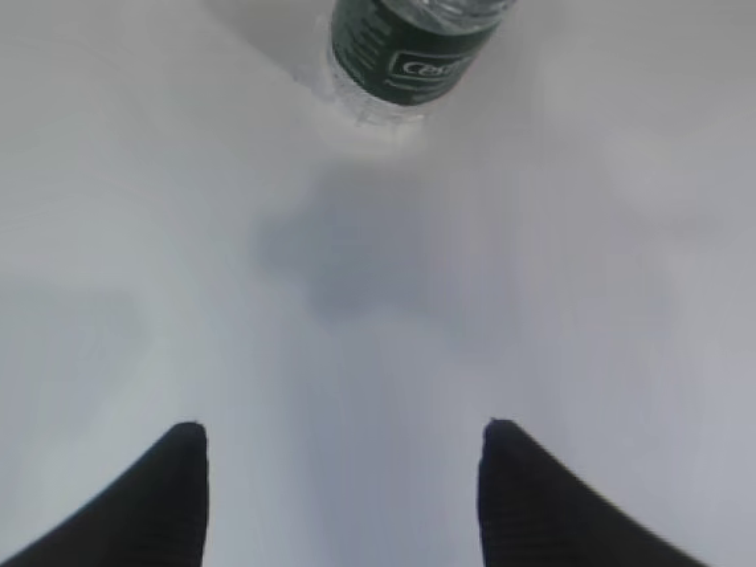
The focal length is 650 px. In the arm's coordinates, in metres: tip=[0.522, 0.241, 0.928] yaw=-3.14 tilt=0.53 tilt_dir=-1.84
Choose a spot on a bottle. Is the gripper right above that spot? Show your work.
Bottle: at (399, 53)
Going straight down, the gripper lands at: (287, 426)
Gap right in the picture ≈ 0.027 m
Gap up in the picture ≈ 0.117 m
Picture right, in the arm's axes = (cos(yaw), sin(yaw)) = (cos(-3.14), sin(-3.14)) = (-1.000, -0.002)
Picture up, in the arm's axes = (-sin(yaw), cos(yaw)) = (0.002, -1.000)
Move = gap right × picture right + gap up × picture up = 0.027 × (-1.000, -0.002) + 0.117 × (0.002, -1.000) = (-0.027, -0.117) m
Target = tip + move = (0.522, 0.241) + (-0.027, -0.117) = (0.495, 0.124) m
Length of the move = √((-0.027)² + (-0.117)²) = 0.120 m
Lined up (within 0.02 m)? 0.120 ≥ 0.02, so no
